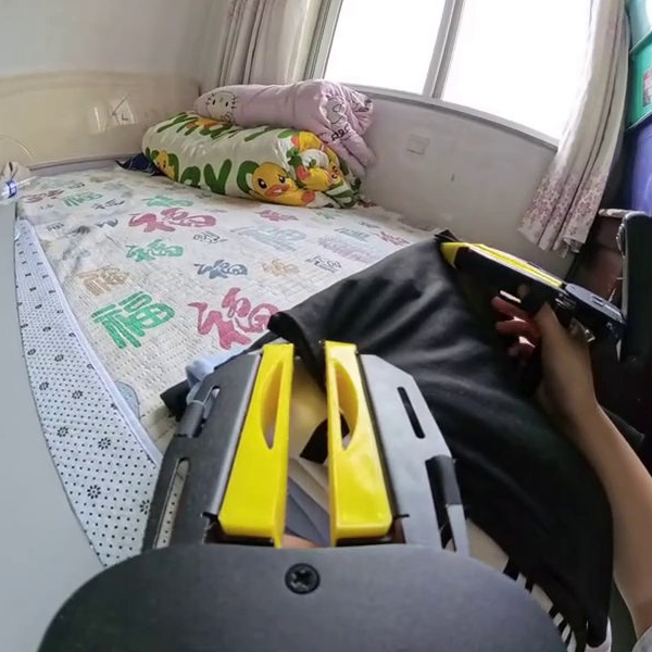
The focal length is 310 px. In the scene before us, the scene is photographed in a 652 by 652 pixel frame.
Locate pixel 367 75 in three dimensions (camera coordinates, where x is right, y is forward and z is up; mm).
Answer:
(366, 2008, 2045)

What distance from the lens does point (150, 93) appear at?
207.5 centimetres

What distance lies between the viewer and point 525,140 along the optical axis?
1.40 meters

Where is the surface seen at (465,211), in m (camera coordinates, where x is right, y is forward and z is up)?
(0.900, 1.783, 0.738)

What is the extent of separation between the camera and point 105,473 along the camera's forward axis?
250mm

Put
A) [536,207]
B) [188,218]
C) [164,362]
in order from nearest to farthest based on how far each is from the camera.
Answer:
[164,362] < [188,218] < [536,207]

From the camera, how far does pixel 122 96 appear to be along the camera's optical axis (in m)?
1.88

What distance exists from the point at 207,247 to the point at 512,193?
174.2 centimetres

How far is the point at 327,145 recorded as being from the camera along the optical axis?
5.218 feet

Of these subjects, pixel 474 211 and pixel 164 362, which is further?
pixel 474 211

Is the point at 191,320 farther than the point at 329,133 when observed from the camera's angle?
No

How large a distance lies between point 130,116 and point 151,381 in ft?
9.81

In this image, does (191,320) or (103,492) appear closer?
(103,492)

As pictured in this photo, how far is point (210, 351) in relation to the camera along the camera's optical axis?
46.0 centimetres

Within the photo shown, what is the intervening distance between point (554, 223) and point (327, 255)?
1309 mm

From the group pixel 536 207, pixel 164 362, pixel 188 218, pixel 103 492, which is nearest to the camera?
pixel 103 492

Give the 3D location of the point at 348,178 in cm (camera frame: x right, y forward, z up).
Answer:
(15.6, 192.1, 98.6)

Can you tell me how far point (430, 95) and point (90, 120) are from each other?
2.74 meters

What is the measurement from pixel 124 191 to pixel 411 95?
6.274 ft

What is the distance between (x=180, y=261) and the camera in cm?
70.8

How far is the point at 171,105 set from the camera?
7.511 ft

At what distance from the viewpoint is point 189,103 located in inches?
95.10

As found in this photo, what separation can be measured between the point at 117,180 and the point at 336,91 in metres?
1.39
